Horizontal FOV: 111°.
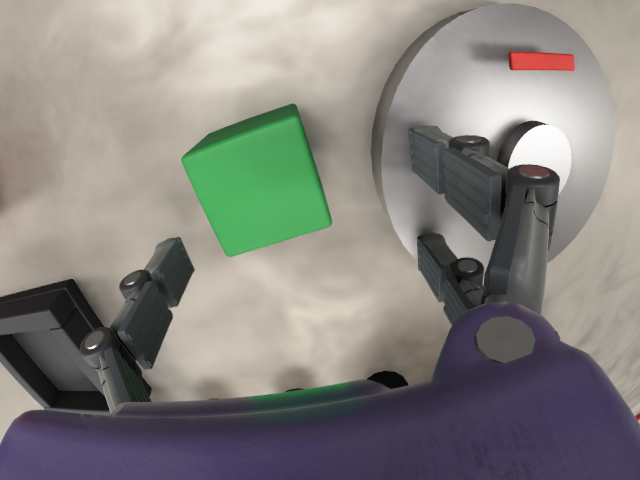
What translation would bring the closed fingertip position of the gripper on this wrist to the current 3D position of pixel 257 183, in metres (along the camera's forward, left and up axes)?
(-0.032, 0.012, 0.019)

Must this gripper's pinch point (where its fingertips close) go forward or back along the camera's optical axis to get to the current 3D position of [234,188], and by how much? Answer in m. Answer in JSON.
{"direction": "back", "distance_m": 0.032}

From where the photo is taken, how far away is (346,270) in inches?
7.55

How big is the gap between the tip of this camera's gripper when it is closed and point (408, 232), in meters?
0.055

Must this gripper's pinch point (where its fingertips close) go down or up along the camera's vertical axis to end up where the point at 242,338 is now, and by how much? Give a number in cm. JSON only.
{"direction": "down", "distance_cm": 6.8}

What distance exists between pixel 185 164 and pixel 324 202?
0.053 metres

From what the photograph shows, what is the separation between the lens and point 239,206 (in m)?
0.118

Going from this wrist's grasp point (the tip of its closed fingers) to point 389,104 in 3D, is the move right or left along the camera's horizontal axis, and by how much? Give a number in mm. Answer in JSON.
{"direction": "right", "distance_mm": 40}

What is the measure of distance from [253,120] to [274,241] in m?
0.051

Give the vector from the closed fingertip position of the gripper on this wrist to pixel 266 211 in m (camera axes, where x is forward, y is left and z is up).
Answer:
(-0.026, 0.010, 0.009)

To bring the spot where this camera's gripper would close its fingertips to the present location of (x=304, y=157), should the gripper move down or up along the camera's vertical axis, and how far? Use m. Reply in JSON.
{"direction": "up", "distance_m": 0.027}

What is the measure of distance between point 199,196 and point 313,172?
0.140 ft

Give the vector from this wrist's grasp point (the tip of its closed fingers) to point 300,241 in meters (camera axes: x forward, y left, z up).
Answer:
(0.033, 0.001, -0.002)

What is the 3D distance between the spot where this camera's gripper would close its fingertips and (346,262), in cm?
5.1

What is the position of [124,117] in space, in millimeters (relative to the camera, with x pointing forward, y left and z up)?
(136, 97, 61)

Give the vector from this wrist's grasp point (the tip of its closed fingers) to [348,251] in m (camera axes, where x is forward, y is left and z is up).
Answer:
(0.039, -0.026, -0.008)

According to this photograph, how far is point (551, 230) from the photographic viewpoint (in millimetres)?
72

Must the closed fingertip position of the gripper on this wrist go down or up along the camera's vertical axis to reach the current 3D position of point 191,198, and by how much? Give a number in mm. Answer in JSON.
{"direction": "up", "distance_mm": 20}

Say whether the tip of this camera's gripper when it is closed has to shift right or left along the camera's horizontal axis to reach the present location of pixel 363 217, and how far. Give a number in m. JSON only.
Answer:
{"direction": "right", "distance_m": 0.033}

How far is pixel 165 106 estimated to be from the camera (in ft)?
0.449
